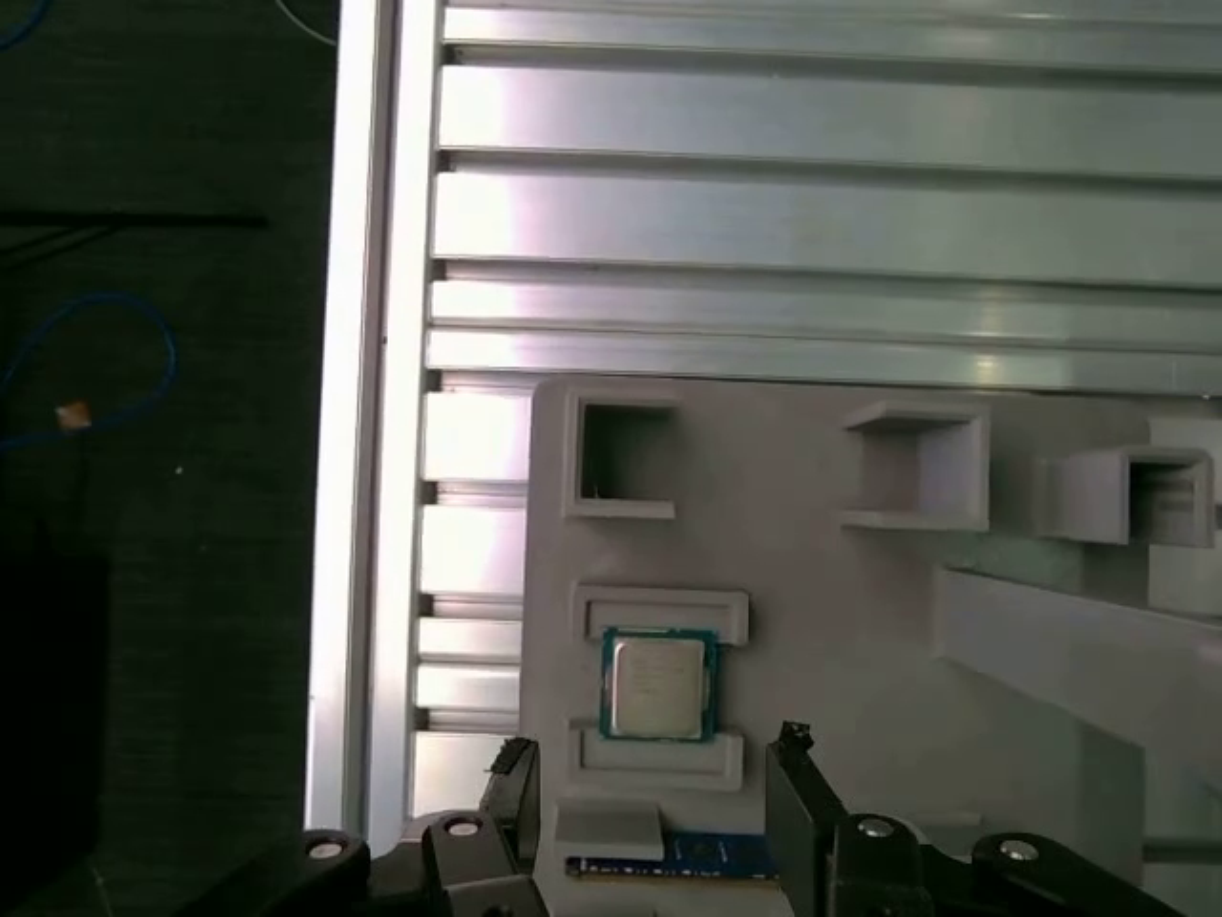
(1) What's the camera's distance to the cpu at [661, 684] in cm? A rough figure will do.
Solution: 25
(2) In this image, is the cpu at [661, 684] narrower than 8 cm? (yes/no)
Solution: yes
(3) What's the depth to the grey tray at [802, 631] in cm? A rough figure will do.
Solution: 26
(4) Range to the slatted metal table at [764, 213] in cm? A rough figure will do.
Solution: 27
